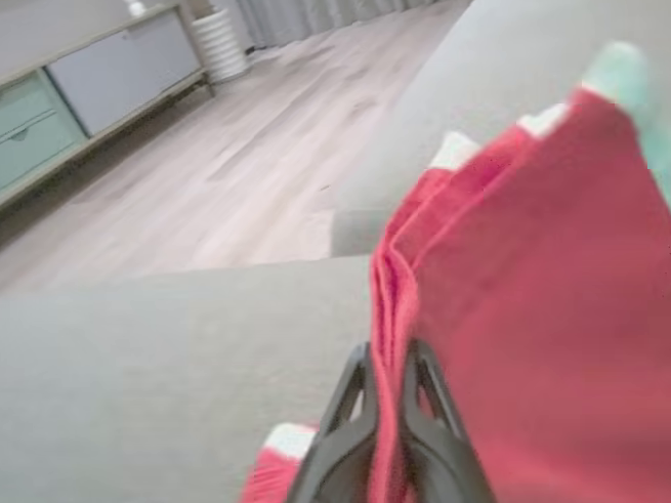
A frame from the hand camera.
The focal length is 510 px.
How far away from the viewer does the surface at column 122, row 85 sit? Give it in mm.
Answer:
Approximately 2512 mm.
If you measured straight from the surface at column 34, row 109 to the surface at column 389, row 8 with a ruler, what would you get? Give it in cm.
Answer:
That's roughly 223.6 cm.
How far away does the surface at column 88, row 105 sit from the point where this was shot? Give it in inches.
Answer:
Its depth is about 92.4 in.
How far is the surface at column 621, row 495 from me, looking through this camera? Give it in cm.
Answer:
Close to 12.0 cm.
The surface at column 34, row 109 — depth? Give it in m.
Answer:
I'd say 2.162 m.
